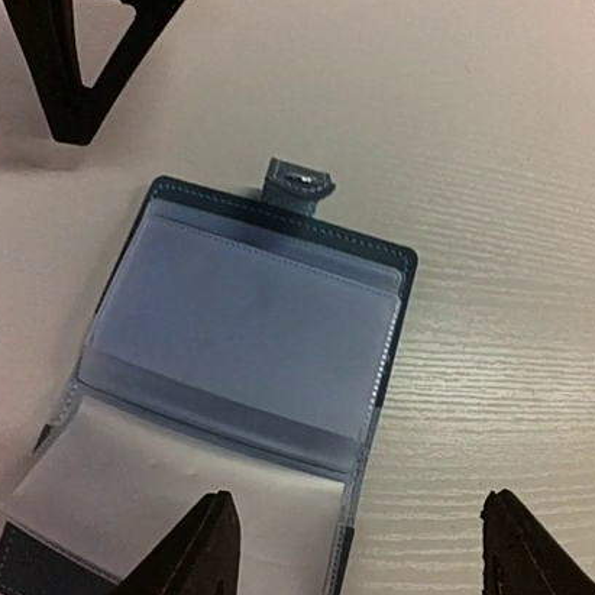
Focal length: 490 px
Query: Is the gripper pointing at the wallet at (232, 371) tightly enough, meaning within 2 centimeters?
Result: no
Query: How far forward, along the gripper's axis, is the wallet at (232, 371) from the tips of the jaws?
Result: The wallet at (232, 371) lies ahead of the gripper tips, along the gripper axis, by 6.1 centimeters.
